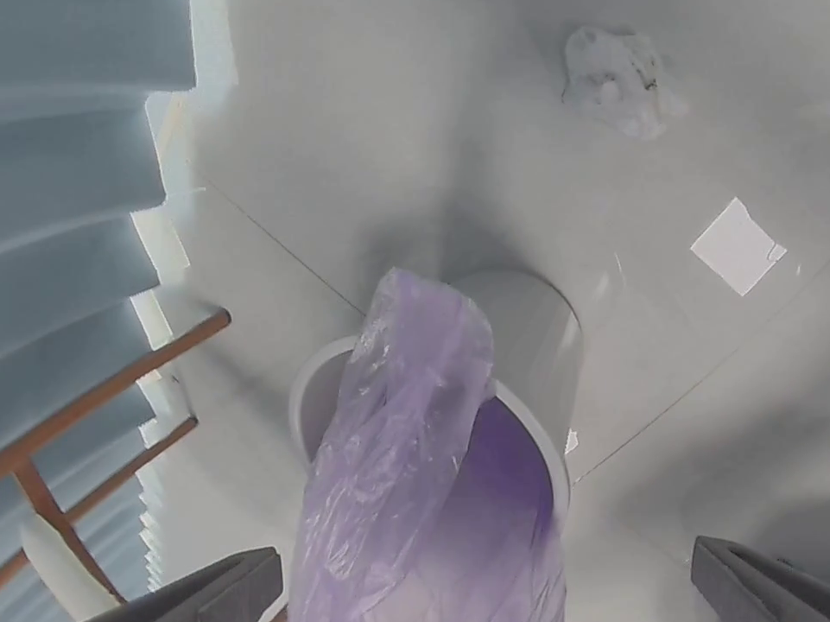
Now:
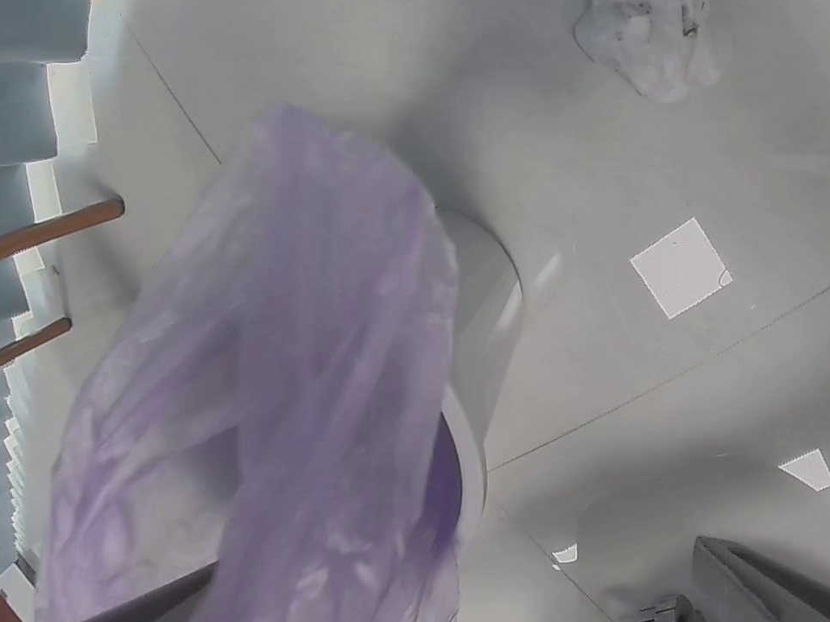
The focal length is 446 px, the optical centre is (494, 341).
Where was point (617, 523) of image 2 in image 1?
[707, 501]
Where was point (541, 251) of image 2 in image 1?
[587, 281]
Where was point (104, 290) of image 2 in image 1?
[223, 386]
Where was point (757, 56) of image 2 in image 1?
[719, 72]
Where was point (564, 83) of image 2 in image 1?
[567, 142]
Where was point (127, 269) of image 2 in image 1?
[239, 363]
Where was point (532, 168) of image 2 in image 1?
[560, 217]
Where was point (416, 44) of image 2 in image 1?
[441, 139]
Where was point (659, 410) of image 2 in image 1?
[718, 392]
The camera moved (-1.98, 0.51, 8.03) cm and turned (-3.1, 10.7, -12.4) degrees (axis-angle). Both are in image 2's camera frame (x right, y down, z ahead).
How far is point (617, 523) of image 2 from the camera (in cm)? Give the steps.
Match in image 1: (707, 501)
Lens distortion: too large to triangulate
Depth ≈ 49.8 cm
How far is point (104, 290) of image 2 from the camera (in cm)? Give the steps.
Match in image 1: (223, 386)
Lens distortion: too large to triangulate
Depth ≈ 57.8 cm
